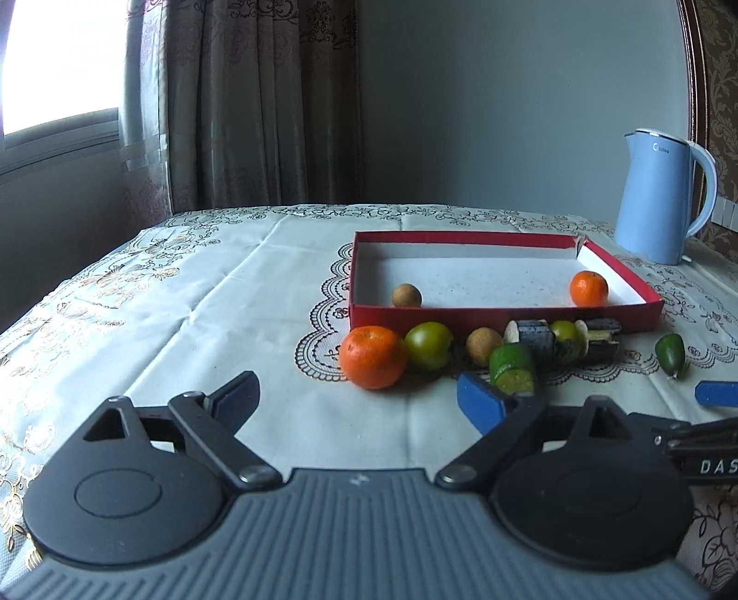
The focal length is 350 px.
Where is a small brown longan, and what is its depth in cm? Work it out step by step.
Pixel: (406, 296)
Edges: (390, 295), (421, 295)
Span in pixels = 421 - 390 = 31 px
Actual span ~ 2.6 cm
Distance = focal length * actual span / span in pixels = 350 * 2.6 / 31 = 29.4 cm
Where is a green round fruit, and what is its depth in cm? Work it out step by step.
Pixel: (429, 345)
Edges: (422, 323), (438, 371)
Span in pixels = sqrt((438 - 422)**2 + (371 - 323)**2) = 51 px
Actual span ~ 3.5 cm
Distance = focal length * actual span / span in pixels = 350 * 3.5 / 51 = 24.0 cm
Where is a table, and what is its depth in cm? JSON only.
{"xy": [208, 296], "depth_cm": 33.6}
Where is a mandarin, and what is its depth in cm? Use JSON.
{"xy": [588, 287], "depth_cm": 28.3}
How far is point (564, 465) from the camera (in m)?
0.056
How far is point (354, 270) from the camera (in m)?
0.317
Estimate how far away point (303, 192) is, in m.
1.037
